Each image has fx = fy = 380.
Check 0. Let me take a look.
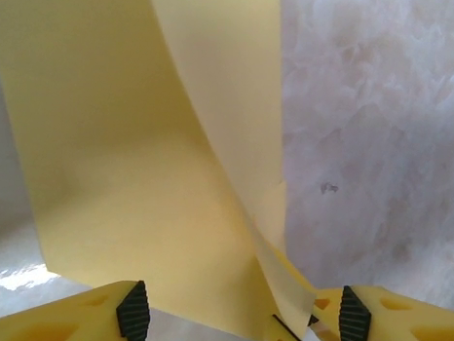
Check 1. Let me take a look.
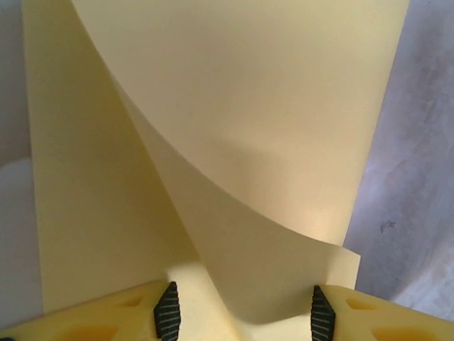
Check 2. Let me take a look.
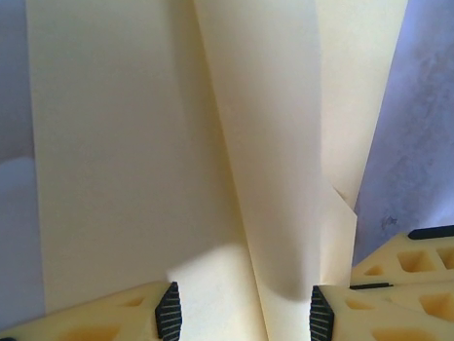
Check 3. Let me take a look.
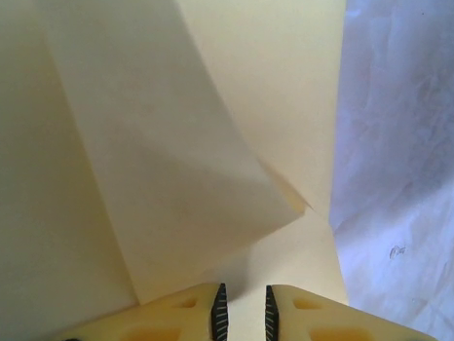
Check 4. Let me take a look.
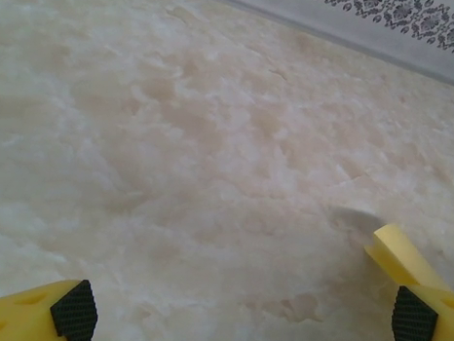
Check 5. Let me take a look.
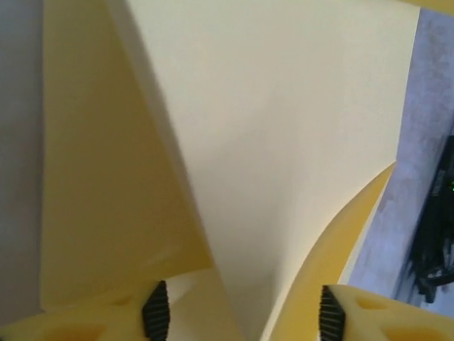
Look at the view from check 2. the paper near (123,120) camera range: 2.9 in.
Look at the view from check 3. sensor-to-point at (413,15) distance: 4.7 in.
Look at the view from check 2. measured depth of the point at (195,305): 4.0 in.
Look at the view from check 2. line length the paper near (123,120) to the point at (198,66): 0.8 in.
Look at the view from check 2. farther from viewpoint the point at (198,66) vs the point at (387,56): The point at (387,56).
